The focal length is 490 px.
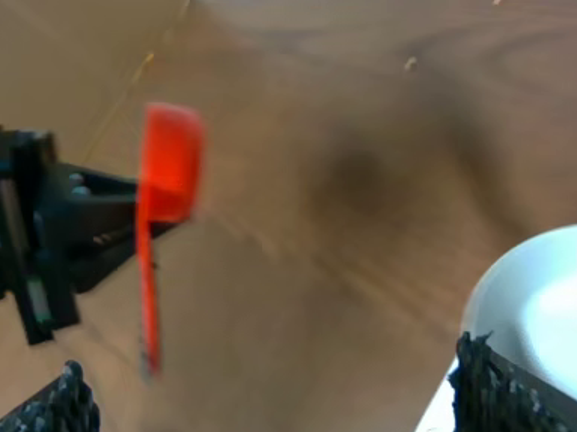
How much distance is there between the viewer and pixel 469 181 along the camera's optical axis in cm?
40.8

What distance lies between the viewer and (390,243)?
0.422 m

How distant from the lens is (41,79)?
0.766 meters

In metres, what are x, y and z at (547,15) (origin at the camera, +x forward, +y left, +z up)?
(0.439, -0.224, 0.173)

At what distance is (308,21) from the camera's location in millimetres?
640

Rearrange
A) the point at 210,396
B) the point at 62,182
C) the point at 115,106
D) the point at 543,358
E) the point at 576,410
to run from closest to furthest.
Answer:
the point at 576,410, the point at 62,182, the point at 543,358, the point at 210,396, the point at 115,106

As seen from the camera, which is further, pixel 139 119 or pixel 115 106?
pixel 115 106

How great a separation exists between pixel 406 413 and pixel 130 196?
247 mm

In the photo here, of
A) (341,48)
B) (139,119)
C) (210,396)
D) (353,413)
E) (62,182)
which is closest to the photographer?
(62,182)

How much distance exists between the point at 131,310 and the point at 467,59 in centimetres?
45.2

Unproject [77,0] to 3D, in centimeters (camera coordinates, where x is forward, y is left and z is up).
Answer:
(77.4, 34.2, 34.9)

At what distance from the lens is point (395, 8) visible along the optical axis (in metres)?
0.556

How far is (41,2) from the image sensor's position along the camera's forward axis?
740 mm

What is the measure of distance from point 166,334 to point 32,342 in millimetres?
303

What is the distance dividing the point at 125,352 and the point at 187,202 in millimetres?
378

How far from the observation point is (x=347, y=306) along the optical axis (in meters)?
0.418

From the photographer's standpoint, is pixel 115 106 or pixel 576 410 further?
pixel 115 106

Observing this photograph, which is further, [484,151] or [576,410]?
[484,151]

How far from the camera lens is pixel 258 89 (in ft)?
2.083

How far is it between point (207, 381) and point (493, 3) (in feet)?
1.489

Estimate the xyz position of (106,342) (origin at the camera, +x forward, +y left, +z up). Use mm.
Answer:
(576, 221, -154)

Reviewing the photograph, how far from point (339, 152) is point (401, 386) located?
0.784 feet

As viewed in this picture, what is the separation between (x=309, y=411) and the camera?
0.393 meters
